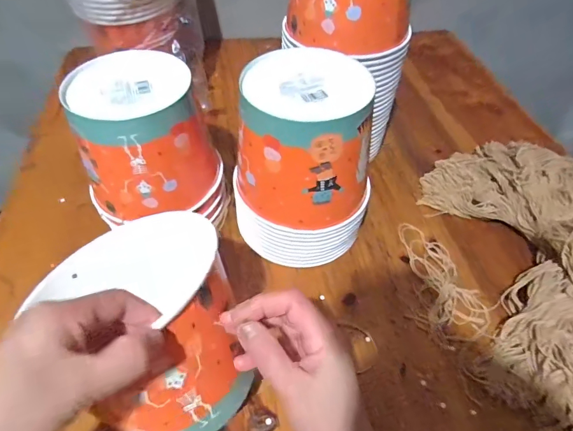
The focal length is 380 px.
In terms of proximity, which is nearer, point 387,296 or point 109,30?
point 387,296

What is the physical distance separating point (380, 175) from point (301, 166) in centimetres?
24.4

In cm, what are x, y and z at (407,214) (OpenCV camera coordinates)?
(16.8, -0.1, 53.2)

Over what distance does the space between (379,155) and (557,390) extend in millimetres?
369

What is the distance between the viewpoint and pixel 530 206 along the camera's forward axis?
49.2cm

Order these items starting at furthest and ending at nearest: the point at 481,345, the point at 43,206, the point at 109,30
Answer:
the point at 109,30 → the point at 43,206 → the point at 481,345

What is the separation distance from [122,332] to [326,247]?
0.283m

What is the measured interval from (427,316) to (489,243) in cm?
14.8

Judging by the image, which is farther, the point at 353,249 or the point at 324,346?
the point at 353,249

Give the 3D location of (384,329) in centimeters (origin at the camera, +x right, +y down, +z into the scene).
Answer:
(11.0, 12.7, 43.2)

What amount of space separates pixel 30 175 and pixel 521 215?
66.5cm

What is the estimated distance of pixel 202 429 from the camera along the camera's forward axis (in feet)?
1.025

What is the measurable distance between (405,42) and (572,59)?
110.0 centimetres

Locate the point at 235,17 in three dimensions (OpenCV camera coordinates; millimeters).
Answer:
(-109, -422, 821)

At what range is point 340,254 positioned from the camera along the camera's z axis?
1.553 feet

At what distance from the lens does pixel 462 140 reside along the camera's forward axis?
0.633 meters

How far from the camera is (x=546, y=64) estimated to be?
1.334 meters

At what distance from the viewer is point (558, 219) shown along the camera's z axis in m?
0.464

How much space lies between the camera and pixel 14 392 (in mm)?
179

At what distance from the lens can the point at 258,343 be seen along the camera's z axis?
0.260 m

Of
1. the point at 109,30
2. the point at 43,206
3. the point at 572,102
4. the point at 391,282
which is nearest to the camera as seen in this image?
the point at 391,282

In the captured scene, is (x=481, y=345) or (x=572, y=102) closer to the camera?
(x=481, y=345)

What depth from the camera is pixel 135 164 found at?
399 millimetres
